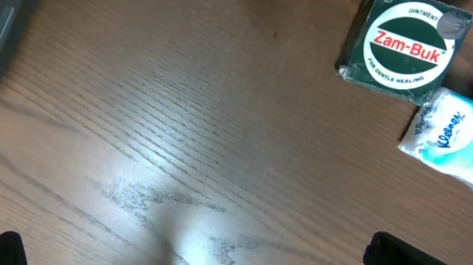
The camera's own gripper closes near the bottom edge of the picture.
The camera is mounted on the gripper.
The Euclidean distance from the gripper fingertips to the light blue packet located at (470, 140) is 0.234 m.
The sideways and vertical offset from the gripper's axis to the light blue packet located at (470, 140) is 0.187 m right and 0.037 m down.
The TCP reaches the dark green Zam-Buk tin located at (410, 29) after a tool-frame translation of 0.142 m right, 0.030 m up and 0.161 m forward.
